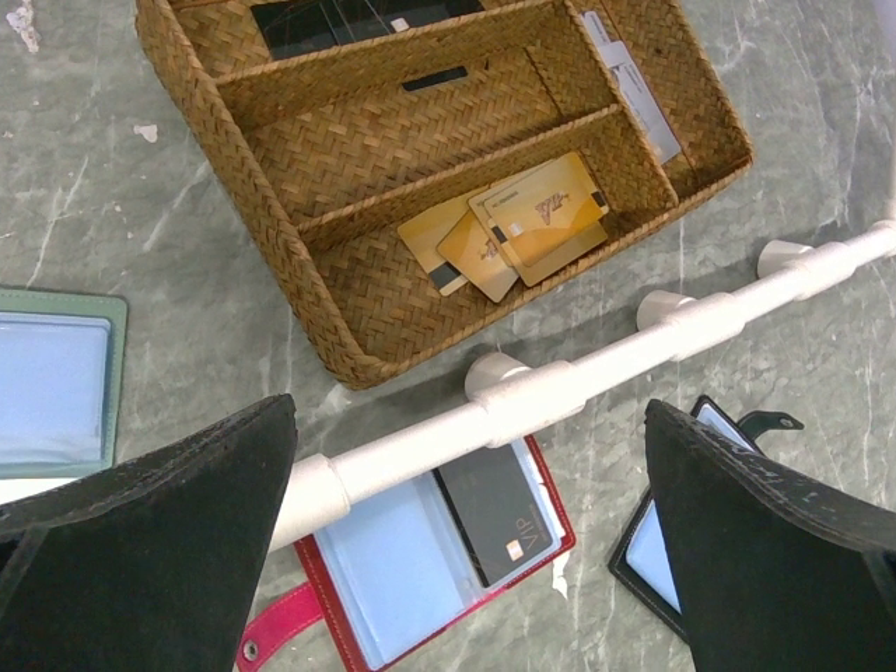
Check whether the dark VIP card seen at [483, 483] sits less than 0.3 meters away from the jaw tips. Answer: Yes
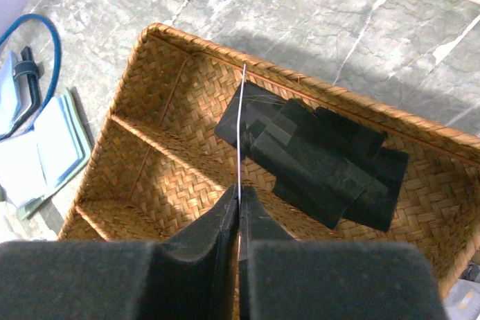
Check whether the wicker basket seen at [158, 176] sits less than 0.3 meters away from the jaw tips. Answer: Yes
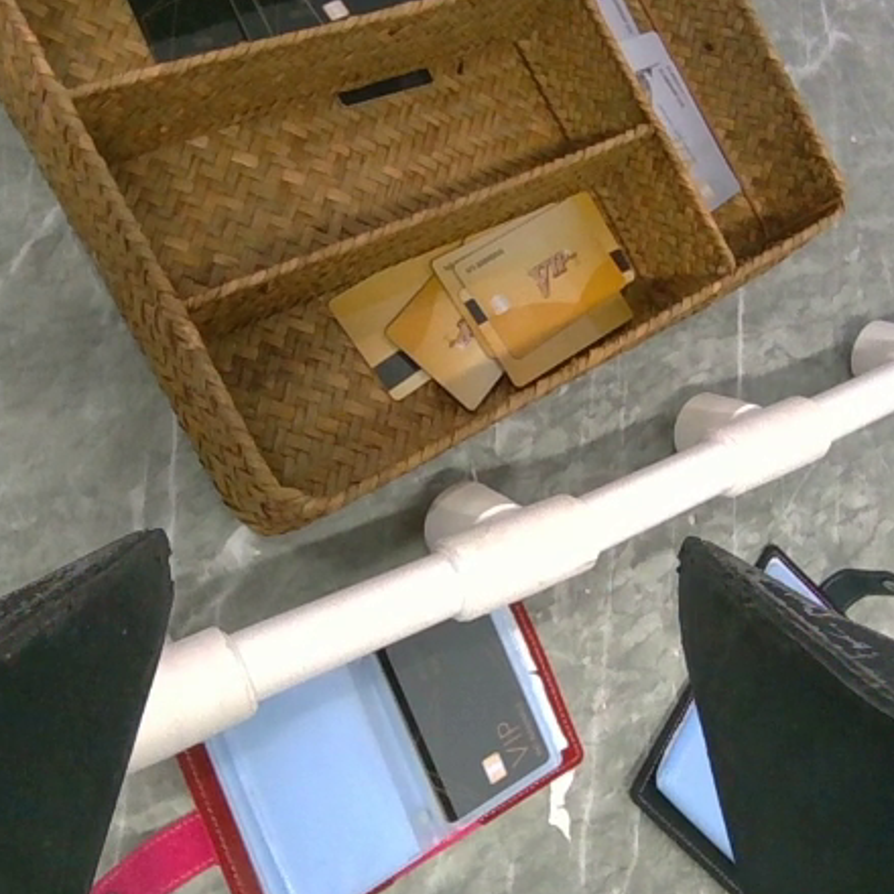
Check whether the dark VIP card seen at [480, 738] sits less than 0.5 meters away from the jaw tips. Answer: Yes
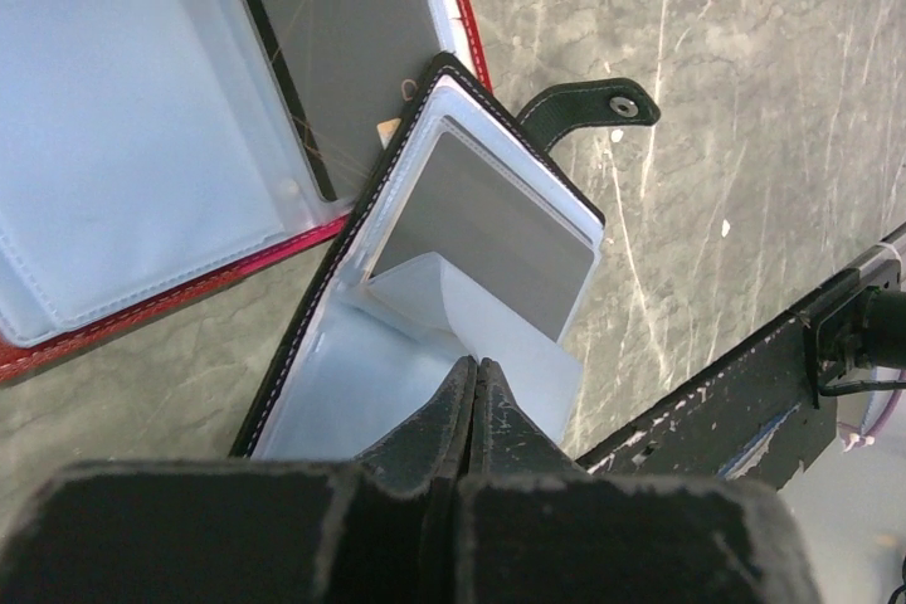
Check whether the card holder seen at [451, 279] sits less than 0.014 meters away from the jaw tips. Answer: No
